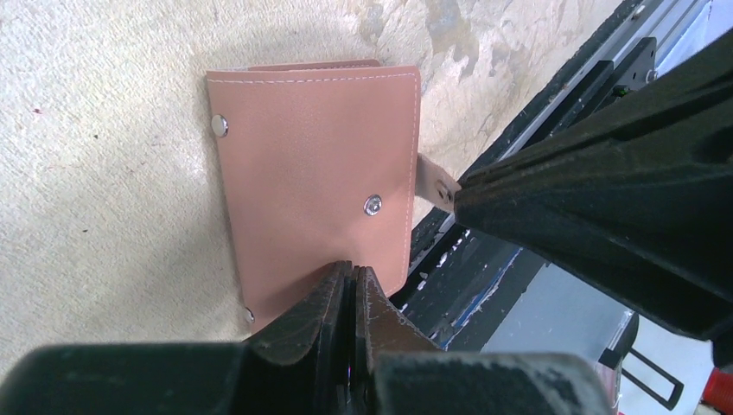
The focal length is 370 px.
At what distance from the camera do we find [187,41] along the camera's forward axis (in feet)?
0.360

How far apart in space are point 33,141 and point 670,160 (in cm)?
15.1

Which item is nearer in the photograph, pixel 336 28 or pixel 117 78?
pixel 117 78

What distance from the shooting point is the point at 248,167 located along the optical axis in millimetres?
118

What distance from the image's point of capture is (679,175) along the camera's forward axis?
7.6cm

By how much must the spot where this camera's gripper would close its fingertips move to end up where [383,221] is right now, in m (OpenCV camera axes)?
(0.012, -0.020, 0.007)

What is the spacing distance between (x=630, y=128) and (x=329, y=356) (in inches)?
3.59

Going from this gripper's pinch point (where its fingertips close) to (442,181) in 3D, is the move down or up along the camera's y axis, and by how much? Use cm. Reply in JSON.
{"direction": "up", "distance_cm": 3.6}

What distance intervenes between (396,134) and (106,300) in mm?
113

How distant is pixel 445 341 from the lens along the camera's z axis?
0.254 m

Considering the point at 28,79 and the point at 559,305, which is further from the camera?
the point at 559,305

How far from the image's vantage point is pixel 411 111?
0.144m

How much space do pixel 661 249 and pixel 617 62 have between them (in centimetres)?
30.3

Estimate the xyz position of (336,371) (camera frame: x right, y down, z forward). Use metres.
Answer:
(-0.009, 0.040, 0.091)

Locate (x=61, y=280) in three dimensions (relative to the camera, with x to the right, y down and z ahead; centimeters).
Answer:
(-9.0, 2.0, 10.6)

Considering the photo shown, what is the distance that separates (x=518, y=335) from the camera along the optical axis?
340 mm

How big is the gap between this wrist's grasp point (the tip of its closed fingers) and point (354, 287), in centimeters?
2.1

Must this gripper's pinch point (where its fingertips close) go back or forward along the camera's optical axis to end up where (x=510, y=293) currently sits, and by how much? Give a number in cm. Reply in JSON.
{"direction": "forward", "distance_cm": 15.1}

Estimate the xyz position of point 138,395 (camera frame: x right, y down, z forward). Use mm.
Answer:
(-19, 15, 30)

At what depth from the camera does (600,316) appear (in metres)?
0.538

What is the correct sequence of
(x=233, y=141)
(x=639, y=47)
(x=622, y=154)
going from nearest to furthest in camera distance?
(x=622, y=154), (x=233, y=141), (x=639, y=47)

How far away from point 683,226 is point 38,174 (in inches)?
6.59

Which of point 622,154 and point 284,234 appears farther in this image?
point 284,234

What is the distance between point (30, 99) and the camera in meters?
0.091

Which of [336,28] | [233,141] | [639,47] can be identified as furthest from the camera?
[639,47]

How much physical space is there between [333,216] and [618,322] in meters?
0.706

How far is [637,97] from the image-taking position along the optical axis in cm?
9.6
